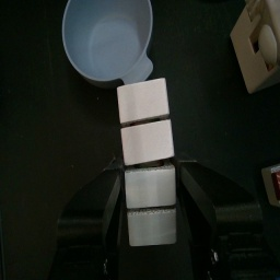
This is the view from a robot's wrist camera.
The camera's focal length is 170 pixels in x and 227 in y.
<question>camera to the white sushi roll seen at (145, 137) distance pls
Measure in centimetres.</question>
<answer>11.3</answer>
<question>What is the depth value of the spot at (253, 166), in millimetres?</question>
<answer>225</answer>
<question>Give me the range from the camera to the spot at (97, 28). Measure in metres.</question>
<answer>0.257</answer>
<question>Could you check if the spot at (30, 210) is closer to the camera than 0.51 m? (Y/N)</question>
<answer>Y</answer>
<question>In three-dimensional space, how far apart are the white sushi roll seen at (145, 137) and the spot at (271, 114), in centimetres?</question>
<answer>21.4</answer>
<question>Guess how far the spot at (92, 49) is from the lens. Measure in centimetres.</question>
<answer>25.3</answer>
